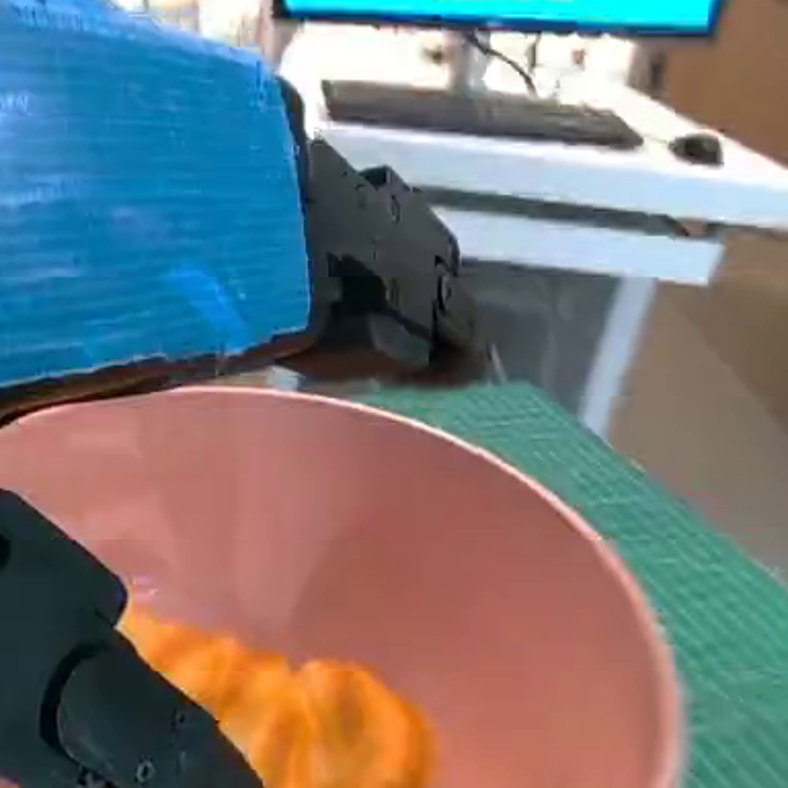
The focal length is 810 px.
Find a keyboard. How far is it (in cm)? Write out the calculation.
Pixel: (479, 115)
Edges: (325, 99), (628, 126)
Apparent span = sqrt((628 - 325)^2 + (126 - 99)^2) = 304 px
Real span ≈ 39.8 cm
Depth = focal length * real span / apparent span = 810 * 39.8 / 304 = 106.0 cm
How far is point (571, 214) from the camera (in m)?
0.979
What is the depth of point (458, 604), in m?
0.250
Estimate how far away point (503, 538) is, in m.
0.241
